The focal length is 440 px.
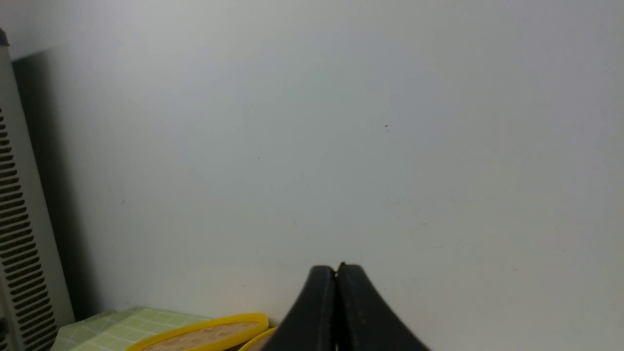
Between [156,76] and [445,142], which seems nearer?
[445,142]

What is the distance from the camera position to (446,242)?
0.689m

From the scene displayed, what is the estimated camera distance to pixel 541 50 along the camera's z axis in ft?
1.843

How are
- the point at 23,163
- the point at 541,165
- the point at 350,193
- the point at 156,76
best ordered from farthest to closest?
the point at 23,163
the point at 156,76
the point at 350,193
the point at 541,165

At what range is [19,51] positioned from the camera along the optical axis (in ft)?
3.663

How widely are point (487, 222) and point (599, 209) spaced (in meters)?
0.140

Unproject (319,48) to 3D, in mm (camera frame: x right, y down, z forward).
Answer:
(-4, -218, 712)

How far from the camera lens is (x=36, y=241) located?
1.116 meters

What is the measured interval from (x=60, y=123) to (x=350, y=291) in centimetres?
120.9

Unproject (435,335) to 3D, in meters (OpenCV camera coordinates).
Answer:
(0.191, 0.254, 0.743)

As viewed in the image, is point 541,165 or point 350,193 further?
point 350,193

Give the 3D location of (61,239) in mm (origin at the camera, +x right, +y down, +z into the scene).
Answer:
(-720, 154, 1230)

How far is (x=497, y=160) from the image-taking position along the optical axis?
0.621 meters

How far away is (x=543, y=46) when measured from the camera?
560mm

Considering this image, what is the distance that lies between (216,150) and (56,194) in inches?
23.44

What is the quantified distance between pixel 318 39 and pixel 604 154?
43.6 cm

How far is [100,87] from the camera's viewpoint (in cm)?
99.8

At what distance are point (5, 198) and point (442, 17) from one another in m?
1.042

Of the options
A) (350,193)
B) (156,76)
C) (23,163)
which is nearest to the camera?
(350,193)

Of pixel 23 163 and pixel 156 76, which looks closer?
pixel 156 76

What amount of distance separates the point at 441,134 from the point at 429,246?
180mm

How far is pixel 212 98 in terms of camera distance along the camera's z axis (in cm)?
84.4

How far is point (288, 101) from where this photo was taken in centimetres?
76.3
